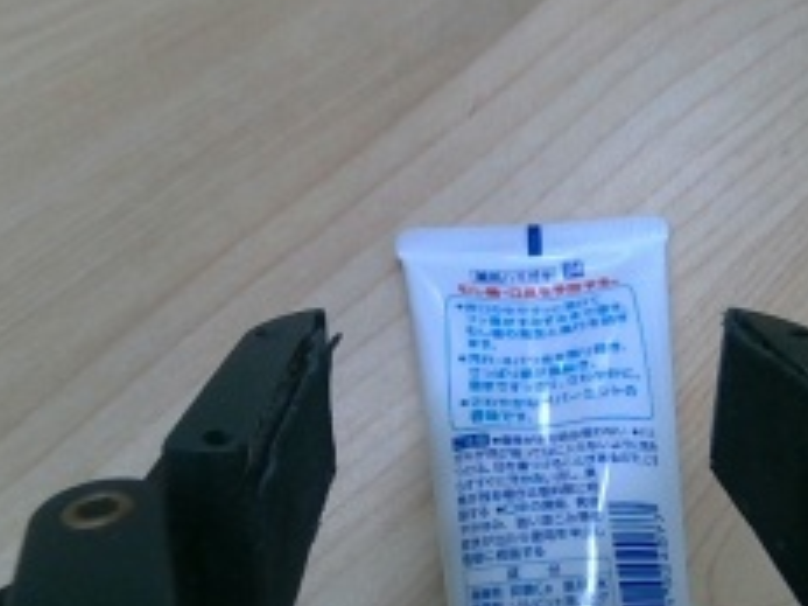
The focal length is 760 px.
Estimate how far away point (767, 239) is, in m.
0.181
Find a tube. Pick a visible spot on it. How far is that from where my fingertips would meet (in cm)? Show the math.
Where the fingertips would meet: pixel (509, 373), depth ≈ 11.4 cm
Tube: pixel (554, 481), depth ≈ 14.3 cm
Forward = object depth - fingertip depth = 14.3 - 11.4 = 2.9 cm
Right of the fingertips ≈ 1.1 cm
Down from the fingertips ≈ 2.2 cm
Straight-line distance = sqrt(forward^2 + right^2 + down^2) = sqrt(2.9^2 + 1.1^2 + 2.2^2) = 3.8 cm
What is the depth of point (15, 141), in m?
0.191
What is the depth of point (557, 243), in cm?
17.3
